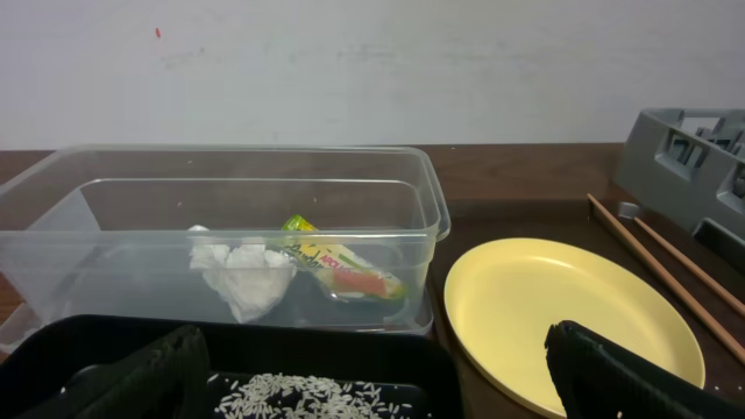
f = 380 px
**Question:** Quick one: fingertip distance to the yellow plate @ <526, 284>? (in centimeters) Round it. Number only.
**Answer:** 29

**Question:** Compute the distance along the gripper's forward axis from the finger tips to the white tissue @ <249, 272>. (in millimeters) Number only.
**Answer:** 141

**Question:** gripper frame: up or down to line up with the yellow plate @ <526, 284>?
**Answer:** down

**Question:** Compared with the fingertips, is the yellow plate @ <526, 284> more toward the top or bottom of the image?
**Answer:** top

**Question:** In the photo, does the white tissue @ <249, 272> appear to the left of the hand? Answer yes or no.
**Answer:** yes

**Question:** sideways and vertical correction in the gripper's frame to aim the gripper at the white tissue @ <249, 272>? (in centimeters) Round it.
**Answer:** 8 to the left; 8 down

